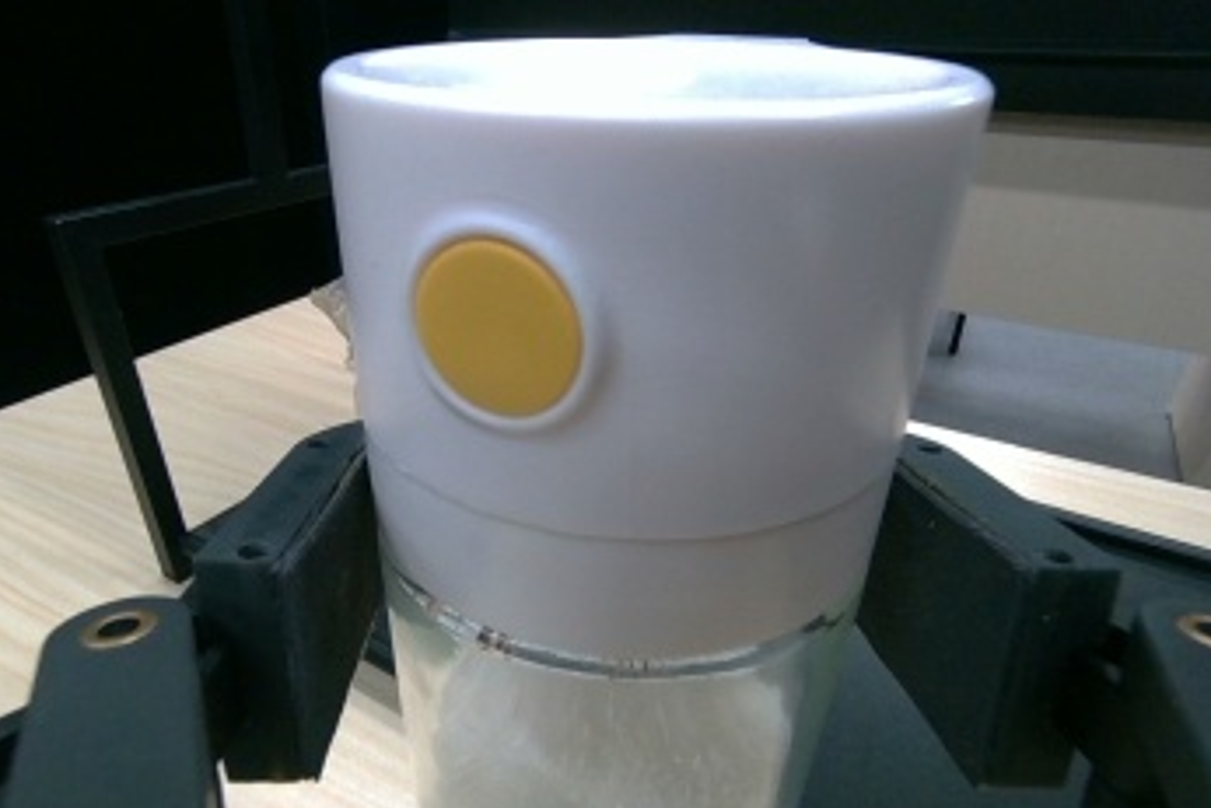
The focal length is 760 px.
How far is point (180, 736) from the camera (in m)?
0.051
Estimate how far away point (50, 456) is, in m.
0.373
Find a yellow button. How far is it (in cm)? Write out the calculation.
Location: (495, 302)
Endpoints: (432, 260), (565, 394)
Size in the image = √((565 − 432)² + (394 − 260)²) = 189 px
Actual size ≈ 1.2 cm
Depth = focal length × actual size / size in the image = 760 × 1.2 / 189 = 4.8 cm
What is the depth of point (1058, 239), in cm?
130.4
